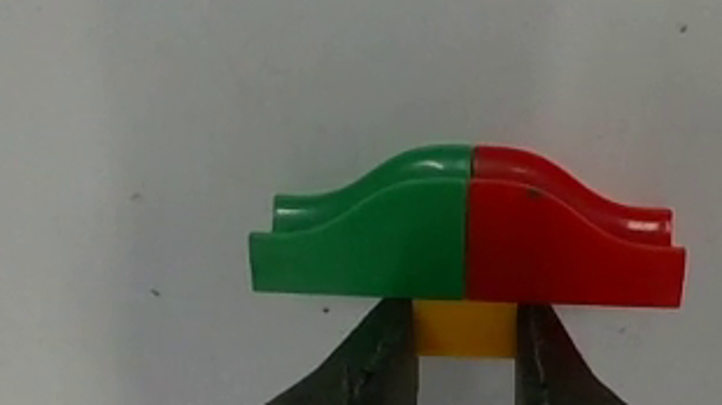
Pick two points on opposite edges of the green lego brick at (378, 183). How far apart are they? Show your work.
Actual size ~ 3.3 cm
Edge pixels: (274, 217), (471, 153)
Size in the image = sqrt((471 - 274)**2 + (217 - 153)**2) = 207 px
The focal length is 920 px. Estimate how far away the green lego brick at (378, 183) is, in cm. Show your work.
Depth = focal length * actual size / size in the image = 920 * 3.3 / 207 = 14.7 cm
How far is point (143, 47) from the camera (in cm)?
13.7
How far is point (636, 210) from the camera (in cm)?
14.4
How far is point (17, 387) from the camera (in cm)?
16.2
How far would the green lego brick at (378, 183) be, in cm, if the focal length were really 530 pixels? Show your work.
Depth = focal length * actual size / size in the image = 530 * 3.3 / 207 = 8.4 cm
